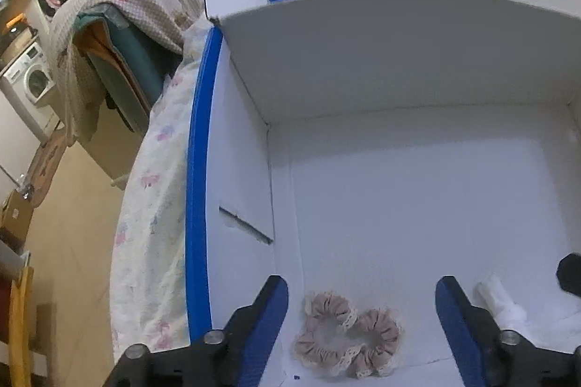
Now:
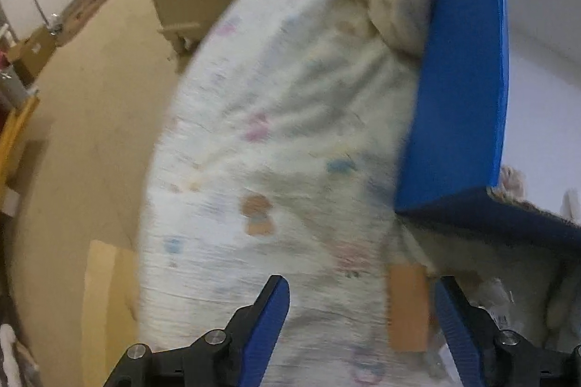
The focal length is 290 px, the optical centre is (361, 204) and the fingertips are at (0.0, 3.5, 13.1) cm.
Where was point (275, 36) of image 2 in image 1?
[150, 240]
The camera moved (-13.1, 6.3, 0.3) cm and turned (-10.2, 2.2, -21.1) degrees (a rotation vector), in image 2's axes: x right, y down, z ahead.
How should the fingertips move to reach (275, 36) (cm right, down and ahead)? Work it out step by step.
Match in image 1: (150, 240)
Lens distortion: too large to triangulate
Depth ≈ 21.0 cm
Right of the camera ≈ -7.4 cm
Down from the camera ≈ -14.4 cm
Offset = (right, down, depth) - fingertips = (-7.4, -14.4, 21.0) - (0.0, 3.5, 13.1) = (-7.4, -17.9, 7.9) cm
Would closing now pinch that exact spot? no
